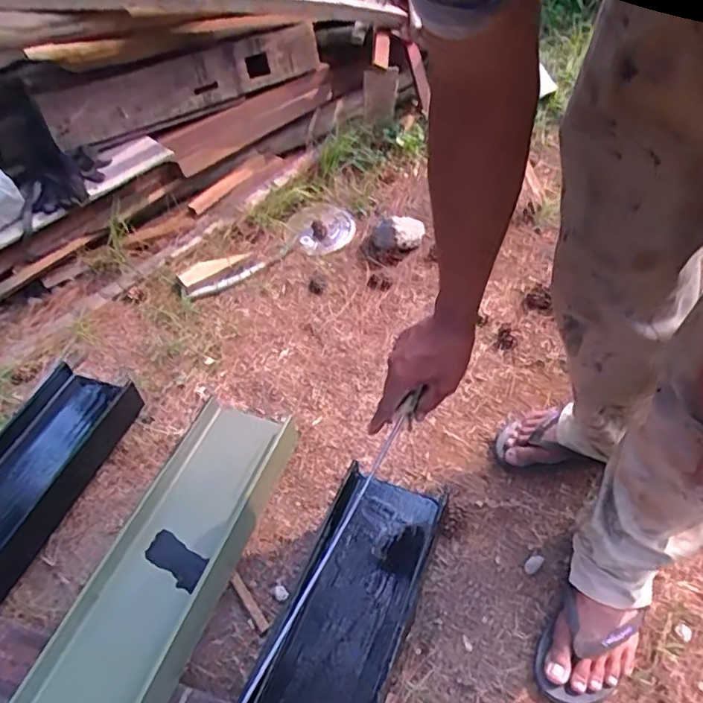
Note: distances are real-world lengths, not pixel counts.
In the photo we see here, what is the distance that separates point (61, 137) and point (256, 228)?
0.481 metres

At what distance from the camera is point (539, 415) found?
1027 mm

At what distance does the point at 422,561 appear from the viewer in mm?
798

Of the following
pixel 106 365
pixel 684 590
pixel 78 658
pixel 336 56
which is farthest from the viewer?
pixel 336 56

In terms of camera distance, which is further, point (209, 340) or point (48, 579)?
point (209, 340)

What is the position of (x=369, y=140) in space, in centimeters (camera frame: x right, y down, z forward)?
(5.2, -59.8, 164.9)

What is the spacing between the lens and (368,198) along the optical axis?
4.966ft

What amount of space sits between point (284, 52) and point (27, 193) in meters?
0.747

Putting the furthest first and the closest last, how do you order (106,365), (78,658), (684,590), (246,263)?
(246,263)
(106,365)
(684,590)
(78,658)

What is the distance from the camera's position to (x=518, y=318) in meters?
1.210

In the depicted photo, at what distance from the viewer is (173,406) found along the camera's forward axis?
3.689 feet

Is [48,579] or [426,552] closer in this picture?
[426,552]

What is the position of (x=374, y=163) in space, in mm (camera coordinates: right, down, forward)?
(66, -529, 1637)

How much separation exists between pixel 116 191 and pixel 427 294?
0.761 meters

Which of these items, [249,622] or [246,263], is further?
[246,263]

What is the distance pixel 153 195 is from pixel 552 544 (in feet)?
3.857

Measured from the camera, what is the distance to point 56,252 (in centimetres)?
130.7

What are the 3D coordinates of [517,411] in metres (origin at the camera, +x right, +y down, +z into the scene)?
(0.303, 0.110, 1.066)

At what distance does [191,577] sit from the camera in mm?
805

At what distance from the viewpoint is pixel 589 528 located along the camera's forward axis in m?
0.777

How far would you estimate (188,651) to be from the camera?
0.755m

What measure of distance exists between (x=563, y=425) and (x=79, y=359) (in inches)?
37.85

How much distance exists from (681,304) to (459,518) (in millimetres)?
452
